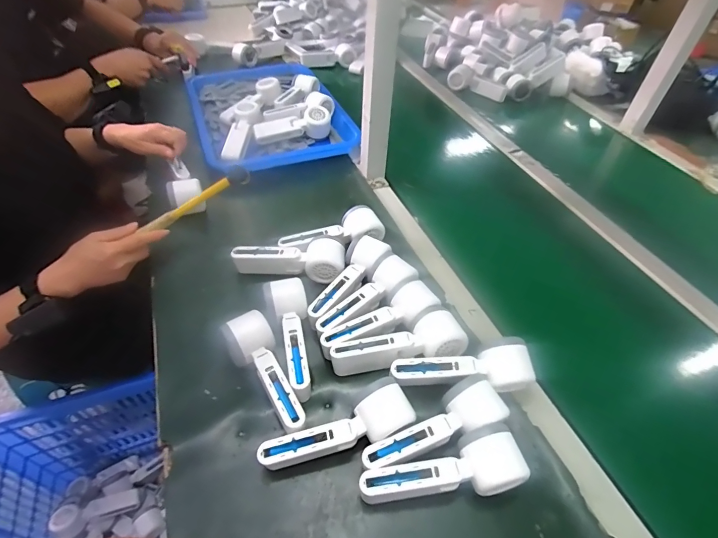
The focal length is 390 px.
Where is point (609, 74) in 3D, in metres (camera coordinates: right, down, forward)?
(0.684, -0.530, 1.075)

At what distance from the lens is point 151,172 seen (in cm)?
78.9

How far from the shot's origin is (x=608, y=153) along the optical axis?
1.01 m

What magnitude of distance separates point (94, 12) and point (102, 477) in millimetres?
1189

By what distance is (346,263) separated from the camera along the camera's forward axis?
58.4cm

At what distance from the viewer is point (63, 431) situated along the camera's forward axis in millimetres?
834

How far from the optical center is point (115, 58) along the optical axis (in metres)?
0.83

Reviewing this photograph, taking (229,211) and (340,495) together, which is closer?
(340,495)

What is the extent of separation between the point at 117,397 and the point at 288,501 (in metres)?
0.58

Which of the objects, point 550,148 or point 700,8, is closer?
point 700,8

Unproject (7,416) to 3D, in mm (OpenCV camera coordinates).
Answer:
(-665, 280, 746)

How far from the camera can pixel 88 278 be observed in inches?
21.47

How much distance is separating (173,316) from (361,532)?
1.171 ft

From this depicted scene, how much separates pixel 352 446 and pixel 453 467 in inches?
4.40

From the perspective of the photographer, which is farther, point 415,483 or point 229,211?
point 229,211

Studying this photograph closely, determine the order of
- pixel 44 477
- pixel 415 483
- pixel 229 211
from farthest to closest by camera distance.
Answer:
pixel 44 477 > pixel 229 211 > pixel 415 483

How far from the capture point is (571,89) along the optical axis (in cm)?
106.5

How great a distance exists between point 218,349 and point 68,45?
1047mm

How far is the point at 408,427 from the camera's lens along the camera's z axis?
1.369 feet

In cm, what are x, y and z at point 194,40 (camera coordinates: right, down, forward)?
(-48.3, -67.3, 116.0)

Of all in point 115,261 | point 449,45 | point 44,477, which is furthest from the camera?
point 449,45

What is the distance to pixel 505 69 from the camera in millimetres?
1089

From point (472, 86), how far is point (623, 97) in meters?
0.44
